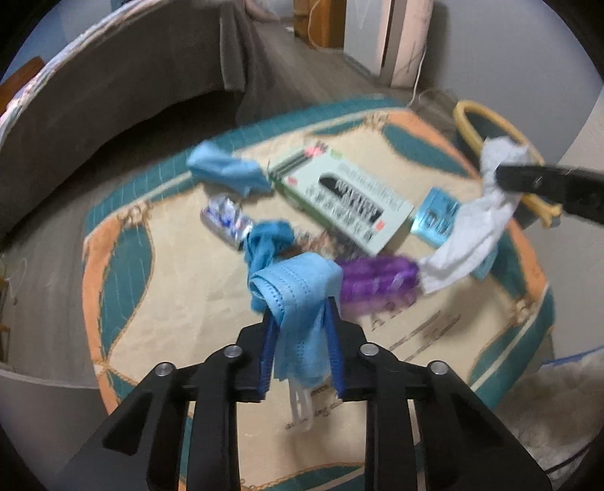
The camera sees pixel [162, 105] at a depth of 47 cm.
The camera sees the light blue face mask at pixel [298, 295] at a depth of 11 cm.
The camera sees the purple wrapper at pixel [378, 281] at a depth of 15 cm.
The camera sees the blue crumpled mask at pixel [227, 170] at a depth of 20 cm.
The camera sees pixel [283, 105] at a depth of 68 cm.
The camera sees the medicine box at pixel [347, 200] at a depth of 19 cm.
